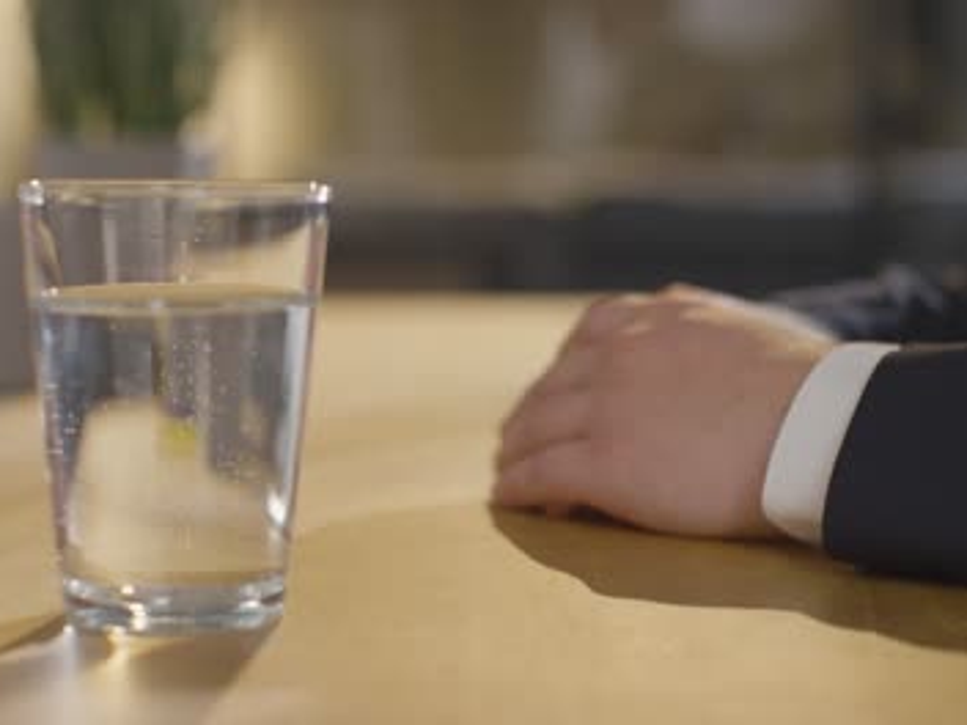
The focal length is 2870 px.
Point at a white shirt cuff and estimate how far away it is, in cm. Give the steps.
Position in the image: (817, 438)
Edge pixels: (781, 528), (852, 344)
Span in pixels = √((852 − 781)² + (528 − 344)²) = 197 px
Actual span ≈ 6.5 cm
Distance from the camera = focal length × actual span ÷ span in pixels = 2870 × 6.5 ÷ 197 = 94.7 cm
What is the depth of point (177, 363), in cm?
80.8
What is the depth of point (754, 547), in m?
0.949
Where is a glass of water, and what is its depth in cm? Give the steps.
Position in the image: (174, 391)
Edge pixels: (174, 182), (174, 633)
Span in pixels = 633 − 182 = 451 px
Actual span ≈ 12.8 cm
Distance from the camera = focal length × actual span ÷ span in pixels = 2870 × 12.8 ÷ 451 = 81.5 cm
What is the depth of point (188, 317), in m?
0.806
